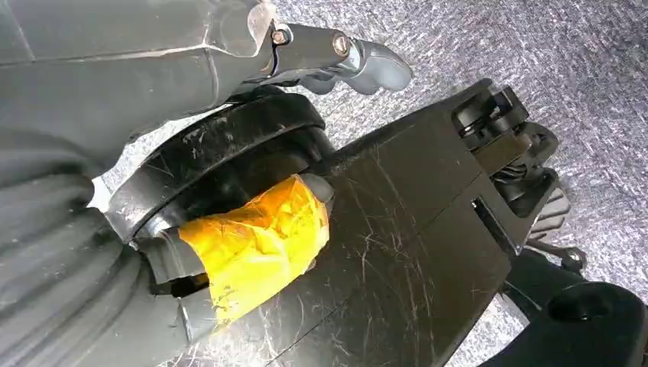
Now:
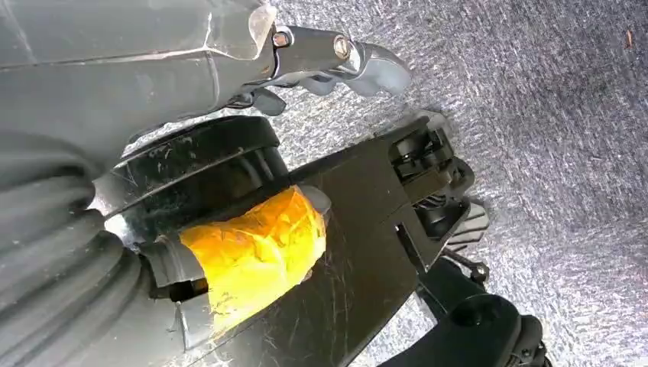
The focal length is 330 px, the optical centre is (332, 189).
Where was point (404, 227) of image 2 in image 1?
[483, 203]
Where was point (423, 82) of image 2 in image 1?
[471, 60]
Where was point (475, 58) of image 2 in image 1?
[528, 23]
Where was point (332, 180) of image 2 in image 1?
[389, 154]
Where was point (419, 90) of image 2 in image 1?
[467, 70]
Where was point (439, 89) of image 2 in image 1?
[489, 66]
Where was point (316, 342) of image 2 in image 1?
[396, 346]
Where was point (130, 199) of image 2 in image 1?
[168, 192]
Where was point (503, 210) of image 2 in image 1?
[586, 189]
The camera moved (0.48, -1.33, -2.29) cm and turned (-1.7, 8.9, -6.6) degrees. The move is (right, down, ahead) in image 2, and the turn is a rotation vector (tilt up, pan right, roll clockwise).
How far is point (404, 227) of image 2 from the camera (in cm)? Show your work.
Match in image 1: (483, 203)
Lens distortion: small
With the camera's turn undone = (483, 203) rotated by (1.7, -8.9, 6.6) degrees = (423, 206)
Shift in y = 206 - 227 = -21 px
Pixels from centre = 206 - 189 = 17 px
Depth = (focal length * move down - pixels from centre * move ahead) / shift = (330 * (-1.33) - 17 * (-2.29)) / (-21) = (-438.9 - (-38.93)) / (-21) = -399.97 / (-21) = 19.0 cm
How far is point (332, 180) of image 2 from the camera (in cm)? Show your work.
Match in image 1: (389, 154)
Lens distortion: small
With the camera's turn undone = (389, 154) rotated by (1.7, -8.9, 6.6) degrees = (342, 148)
Shift in y = 148 - 180 = -32 px
Pixels from centre = 148 - 189 = -41 px
Depth = (focal length * move down - pixels from centre * move ahead) / shift = (330 * (-1.33) - (-41) * (-2.29)) / (-32) = (-438.9 - 93.89) / (-32) = -532.79 / (-32) = 16.6 cm
